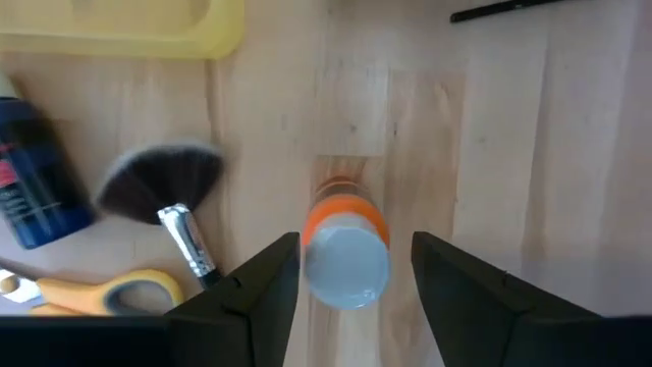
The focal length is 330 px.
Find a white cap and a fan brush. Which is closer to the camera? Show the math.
White cap: at (347, 254), depth: about 9.0 cm
Fan brush: at (161, 177), depth: about 18.8 cm
Depths: 9.0 < 18.8
Closer to the camera: white cap
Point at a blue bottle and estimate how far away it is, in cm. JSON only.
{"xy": [46, 210], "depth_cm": 17.0}
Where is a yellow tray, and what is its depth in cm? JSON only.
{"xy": [164, 29], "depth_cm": 18.2}
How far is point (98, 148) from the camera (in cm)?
19.3
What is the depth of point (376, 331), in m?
0.21
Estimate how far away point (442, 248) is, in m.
0.09
